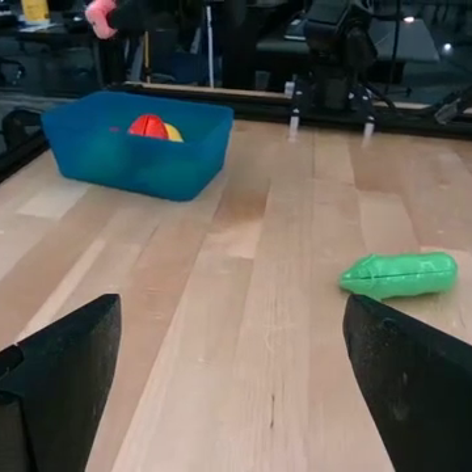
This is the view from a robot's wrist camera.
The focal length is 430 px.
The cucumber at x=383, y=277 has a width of 3 centimetres.
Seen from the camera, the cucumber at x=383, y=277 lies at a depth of 30 centimetres.
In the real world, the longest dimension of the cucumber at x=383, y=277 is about 8 centimetres.
